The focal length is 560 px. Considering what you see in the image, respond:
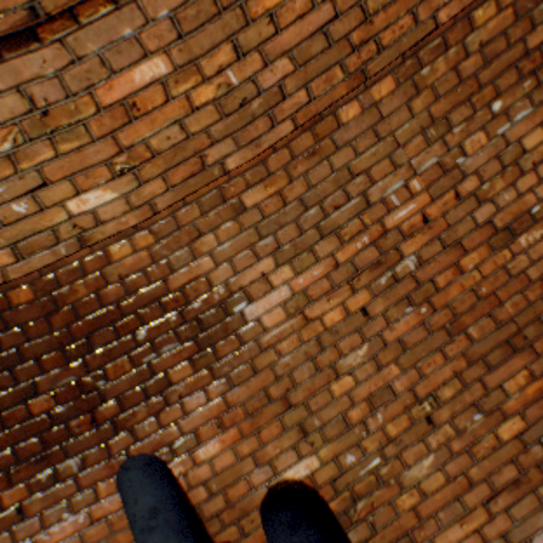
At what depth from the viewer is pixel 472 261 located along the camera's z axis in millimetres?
2905

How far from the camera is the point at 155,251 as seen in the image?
252 cm

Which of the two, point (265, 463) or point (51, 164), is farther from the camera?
point (265, 463)

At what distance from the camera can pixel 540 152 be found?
2685mm

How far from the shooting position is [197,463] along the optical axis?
306cm

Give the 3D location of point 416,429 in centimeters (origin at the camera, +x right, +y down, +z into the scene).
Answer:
(83, 88, 311)

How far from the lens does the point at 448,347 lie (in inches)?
119

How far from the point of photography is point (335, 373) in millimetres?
3054

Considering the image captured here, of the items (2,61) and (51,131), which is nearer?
(2,61)

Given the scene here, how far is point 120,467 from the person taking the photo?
2970mm

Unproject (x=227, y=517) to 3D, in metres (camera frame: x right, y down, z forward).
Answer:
(-0.20, 1.29, 3.12)

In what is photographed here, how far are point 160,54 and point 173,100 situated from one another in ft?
0.58

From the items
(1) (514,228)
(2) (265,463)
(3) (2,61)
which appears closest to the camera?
(3) (2,61)

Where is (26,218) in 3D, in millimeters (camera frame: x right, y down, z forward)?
(-797, -188, 1996)

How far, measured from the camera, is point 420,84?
7.79ft

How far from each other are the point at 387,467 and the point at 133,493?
1.32 meters

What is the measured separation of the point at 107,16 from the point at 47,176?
58cm

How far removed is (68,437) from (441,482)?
1945 mm

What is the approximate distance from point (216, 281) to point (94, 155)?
3.19ft

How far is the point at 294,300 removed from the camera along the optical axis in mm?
2877

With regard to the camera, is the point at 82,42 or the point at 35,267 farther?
the point at 35,267

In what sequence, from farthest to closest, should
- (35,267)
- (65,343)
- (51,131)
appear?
1. (65,343)
2. (35,267)
3. (51,131)

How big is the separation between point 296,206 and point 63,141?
3.64 feet
